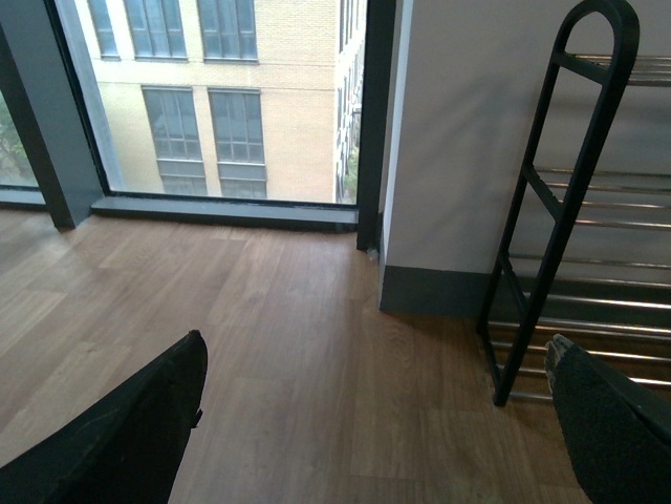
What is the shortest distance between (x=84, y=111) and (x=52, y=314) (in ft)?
1.96

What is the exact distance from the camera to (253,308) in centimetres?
88.1

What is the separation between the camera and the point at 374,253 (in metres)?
1.07

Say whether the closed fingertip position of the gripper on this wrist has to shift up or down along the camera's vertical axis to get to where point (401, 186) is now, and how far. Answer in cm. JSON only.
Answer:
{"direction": "up", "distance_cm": 14.3}

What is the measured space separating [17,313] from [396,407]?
80.1 centimetres

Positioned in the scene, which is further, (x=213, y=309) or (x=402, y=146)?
(x=213, y=309)

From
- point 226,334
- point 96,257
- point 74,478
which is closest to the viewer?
point 74,478

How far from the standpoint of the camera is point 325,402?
2.227 feet

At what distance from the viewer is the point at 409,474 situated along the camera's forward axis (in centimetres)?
58.0

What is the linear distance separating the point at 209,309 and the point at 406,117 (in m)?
0.55

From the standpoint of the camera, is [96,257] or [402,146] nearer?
[402,146]

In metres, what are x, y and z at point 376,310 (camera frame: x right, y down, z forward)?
(0.088, 0.109, 0.876)

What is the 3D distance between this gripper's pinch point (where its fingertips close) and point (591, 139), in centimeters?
44.1

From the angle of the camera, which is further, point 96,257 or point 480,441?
point 96,257

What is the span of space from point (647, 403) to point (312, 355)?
28.14 inches

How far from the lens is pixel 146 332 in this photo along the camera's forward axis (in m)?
0.82

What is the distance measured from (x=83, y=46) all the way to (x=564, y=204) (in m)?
1.22

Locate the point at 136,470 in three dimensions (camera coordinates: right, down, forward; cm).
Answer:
(-3.4, 3.7, 7.2)

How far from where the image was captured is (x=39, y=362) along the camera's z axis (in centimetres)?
75.9

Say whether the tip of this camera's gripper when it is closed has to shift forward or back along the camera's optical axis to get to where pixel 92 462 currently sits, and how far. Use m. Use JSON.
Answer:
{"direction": "back", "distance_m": 0.041}

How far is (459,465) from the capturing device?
59.1cm

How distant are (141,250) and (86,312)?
0.816 feet

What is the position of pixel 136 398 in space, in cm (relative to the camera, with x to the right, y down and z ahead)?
(-3.5, 2.5, 7.4)

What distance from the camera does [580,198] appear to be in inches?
18.41

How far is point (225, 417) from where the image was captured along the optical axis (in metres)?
0.66

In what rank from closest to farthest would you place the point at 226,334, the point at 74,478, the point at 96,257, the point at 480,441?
the point at 74,478, the point at 480,441, the point at 226,334, the point at 96,257

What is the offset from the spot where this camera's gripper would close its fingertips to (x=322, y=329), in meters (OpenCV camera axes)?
(-0.034, 0.119, 0.725)
